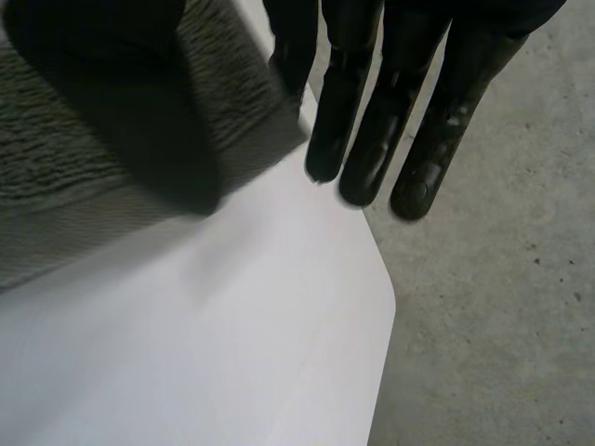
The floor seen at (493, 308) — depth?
Maybe 56.6 centimeters.
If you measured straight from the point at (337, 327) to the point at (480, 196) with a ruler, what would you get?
Somewhere around 30.4 centimeters.
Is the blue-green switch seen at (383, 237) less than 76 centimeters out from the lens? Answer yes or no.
I don't see any blue-green switch in this image.
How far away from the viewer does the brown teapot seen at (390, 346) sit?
I can't find the brown teapot in this picture.
